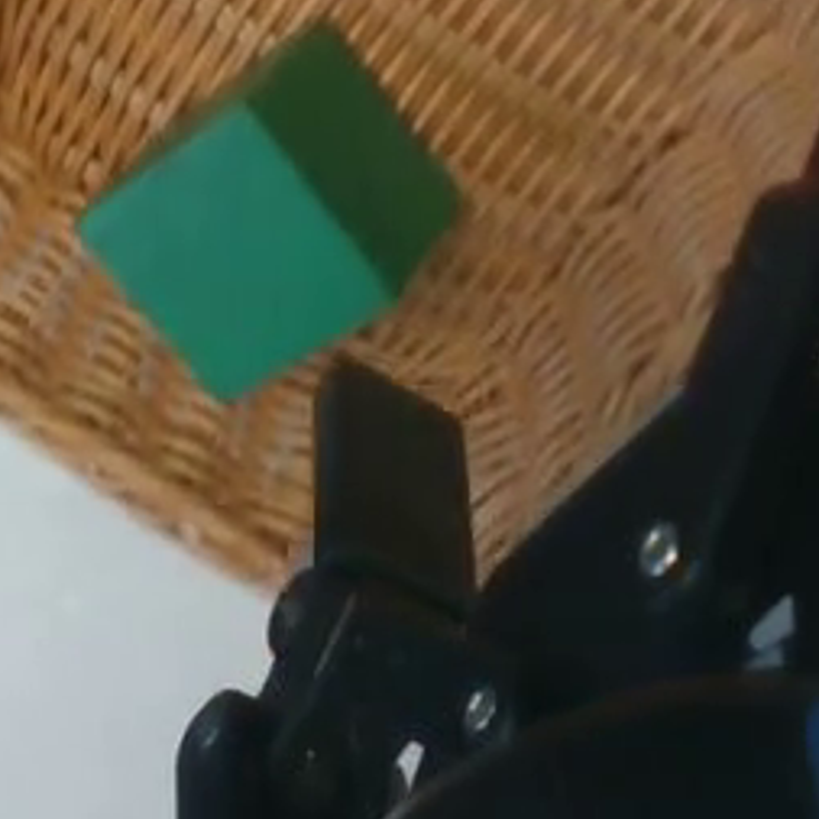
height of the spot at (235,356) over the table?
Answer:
approximately 6.7 cm
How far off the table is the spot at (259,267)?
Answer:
approximately 6.7 cm
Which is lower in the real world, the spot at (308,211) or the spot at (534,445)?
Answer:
the spot at (534,445)
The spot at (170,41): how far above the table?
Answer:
approximately 1.6 cm
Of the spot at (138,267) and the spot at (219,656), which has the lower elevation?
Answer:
the spot at (219,656)
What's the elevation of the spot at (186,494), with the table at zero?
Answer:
approximately 5.9 cm
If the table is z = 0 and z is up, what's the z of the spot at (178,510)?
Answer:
approximately 6.1 cm
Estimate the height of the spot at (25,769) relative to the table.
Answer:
approximately 0.0 cm
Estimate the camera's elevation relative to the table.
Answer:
approximately 38.1 cm
